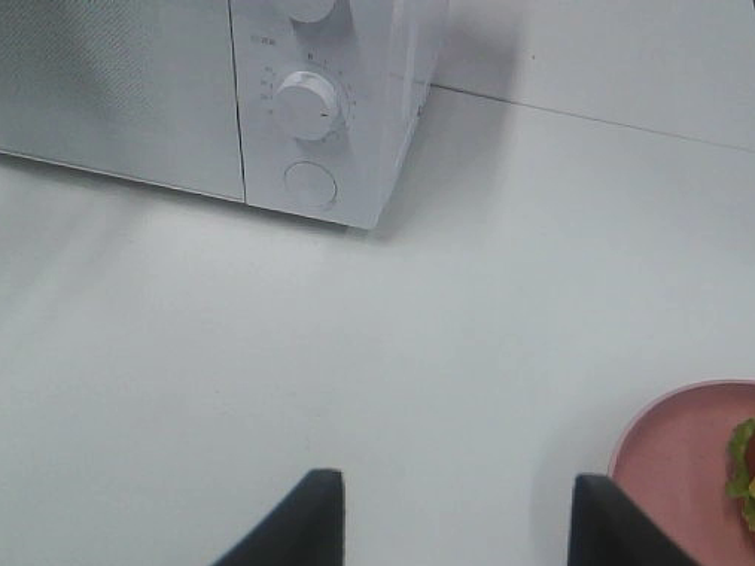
is the round button at 308,182 thinner than 2 cm across
(yes/no)
no
What's the distance to the round button at 308,182 from the camera position? Round it. Tell me briefly.
It's about 50 cm away.
